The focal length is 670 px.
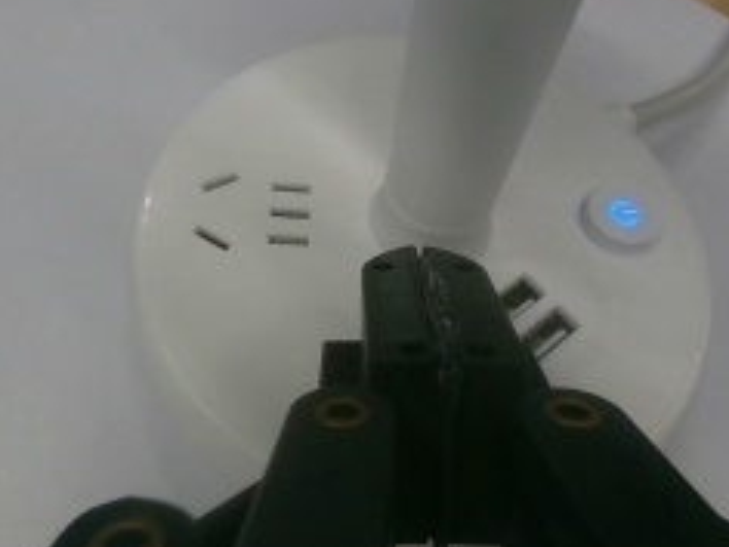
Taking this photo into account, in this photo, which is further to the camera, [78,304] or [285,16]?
[285,16]

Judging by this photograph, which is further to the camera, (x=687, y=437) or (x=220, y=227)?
(x=687, y=437)

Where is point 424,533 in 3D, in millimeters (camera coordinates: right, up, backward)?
(7, -30, -77)

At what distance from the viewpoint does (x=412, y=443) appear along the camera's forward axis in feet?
0.251

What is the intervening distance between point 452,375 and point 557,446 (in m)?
0.014

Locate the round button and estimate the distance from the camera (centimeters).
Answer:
[622,214], 13.8 centimeters

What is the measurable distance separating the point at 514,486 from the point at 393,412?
0.63 inches

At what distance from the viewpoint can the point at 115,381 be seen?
0.141 m

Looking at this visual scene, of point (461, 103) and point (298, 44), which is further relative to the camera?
point (298, 44)

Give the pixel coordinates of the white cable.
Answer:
(724, 54)

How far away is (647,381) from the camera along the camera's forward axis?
12.2cm

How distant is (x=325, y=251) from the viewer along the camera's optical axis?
0.128 m

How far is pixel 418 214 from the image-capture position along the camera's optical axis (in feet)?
0.343

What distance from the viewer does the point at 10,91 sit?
18.0 cm

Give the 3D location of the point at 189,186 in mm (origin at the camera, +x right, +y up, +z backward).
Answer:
(-35, 17, -133)

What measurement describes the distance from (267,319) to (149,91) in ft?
0.322

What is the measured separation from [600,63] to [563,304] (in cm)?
11.9

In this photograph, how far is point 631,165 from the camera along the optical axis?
0.493 ft

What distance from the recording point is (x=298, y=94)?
0.492ft
